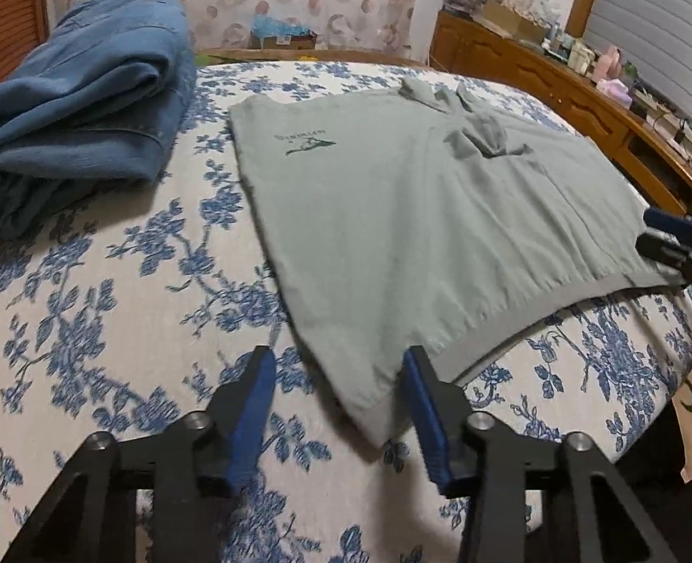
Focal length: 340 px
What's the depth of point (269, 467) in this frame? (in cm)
Somewhere near 9.6 centimetres.
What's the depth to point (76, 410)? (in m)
Its depth is about 0.090 metres.
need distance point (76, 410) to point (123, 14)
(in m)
I'd say 0.228 metres.
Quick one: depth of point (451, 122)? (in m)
The camera is 0.259 metres from point (451, 122).
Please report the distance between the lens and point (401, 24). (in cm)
Its depth is about 145.6 centimetres.
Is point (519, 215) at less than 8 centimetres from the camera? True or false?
false
